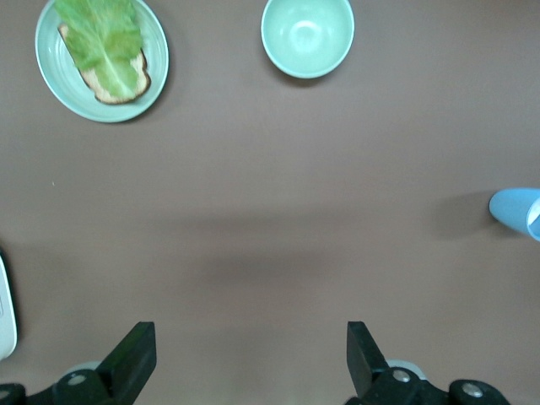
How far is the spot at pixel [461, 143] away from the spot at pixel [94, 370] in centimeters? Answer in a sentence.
Measured in 3D, the distance from the spot at pixel [461, 143] to the spot at pixel [94, 370] is 62 centimeters.
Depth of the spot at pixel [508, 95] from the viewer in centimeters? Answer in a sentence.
The depth at the spot at pixel [508, 95] is 55 centimeters.
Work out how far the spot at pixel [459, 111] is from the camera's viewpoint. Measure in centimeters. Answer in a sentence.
The estimated depth of the spot at pixel [459, 111] from the camera is 55 centimeters.
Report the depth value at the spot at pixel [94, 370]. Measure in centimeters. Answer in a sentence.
The distance from the camera to the spot at pixel [94, 370] comes out to 11 centimeters.
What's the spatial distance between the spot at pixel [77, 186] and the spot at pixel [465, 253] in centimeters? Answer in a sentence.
The actual distance between the spot at pixel [77, 186] and the spot at pixel [465, 253] is close to 71 centimeters.
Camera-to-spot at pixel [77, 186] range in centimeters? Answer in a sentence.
From where the picture was taken, the spot at pixel [77, 186] is about 56 centimeters away.
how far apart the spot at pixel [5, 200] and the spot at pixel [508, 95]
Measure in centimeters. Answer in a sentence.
The actual distance between the spot at pixel [5, 200] and the spot at pixel [508, 95] is close to 88 centimeters.
